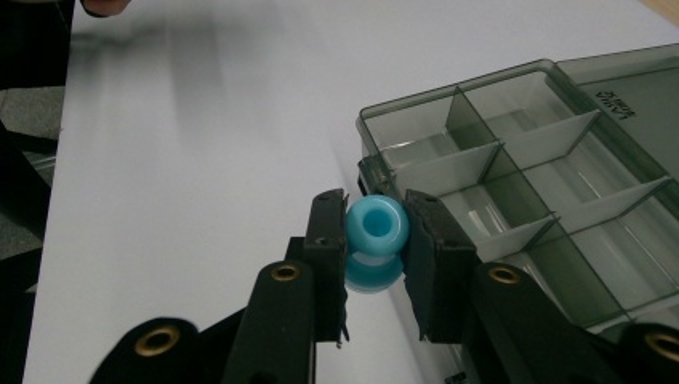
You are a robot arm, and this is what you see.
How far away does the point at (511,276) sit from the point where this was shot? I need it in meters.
0.065 m.
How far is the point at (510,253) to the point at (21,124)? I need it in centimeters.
165.1 cm.
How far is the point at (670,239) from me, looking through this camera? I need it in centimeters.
19.1 cm.
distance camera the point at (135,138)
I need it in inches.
10.6 in.
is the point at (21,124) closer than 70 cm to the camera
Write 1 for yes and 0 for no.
0
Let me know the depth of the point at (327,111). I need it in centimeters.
26.8 cm.
